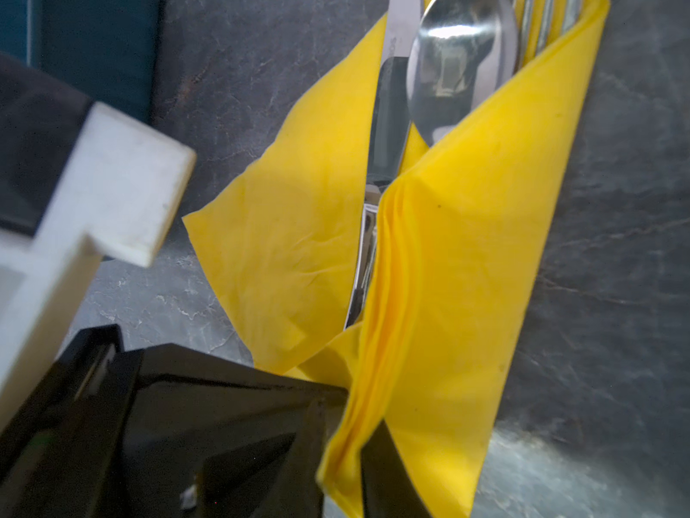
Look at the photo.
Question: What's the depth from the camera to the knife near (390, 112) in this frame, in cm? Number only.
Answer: 11

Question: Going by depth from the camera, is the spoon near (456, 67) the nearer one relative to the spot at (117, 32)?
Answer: Yes.

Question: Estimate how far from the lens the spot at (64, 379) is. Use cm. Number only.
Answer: 9

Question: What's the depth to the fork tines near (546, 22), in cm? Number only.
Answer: 9

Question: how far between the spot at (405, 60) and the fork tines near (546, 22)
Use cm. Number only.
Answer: 4

